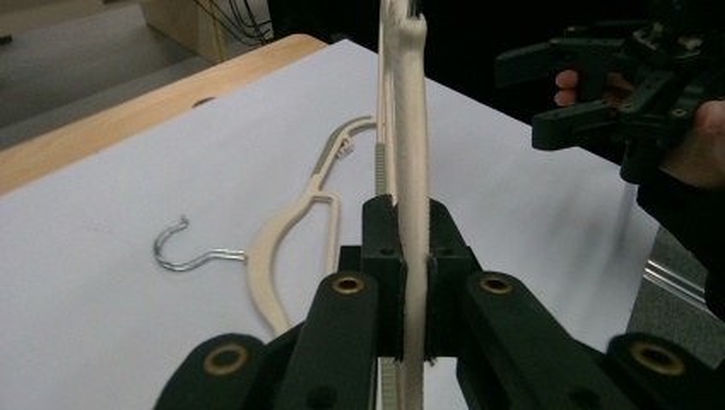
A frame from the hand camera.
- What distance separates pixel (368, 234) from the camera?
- 90 millimetres
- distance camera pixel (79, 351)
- 259 millimetres
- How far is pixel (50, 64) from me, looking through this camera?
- 1522 millimetres
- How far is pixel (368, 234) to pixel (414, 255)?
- 14 millimetres
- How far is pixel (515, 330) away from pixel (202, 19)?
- 1786 millimetres
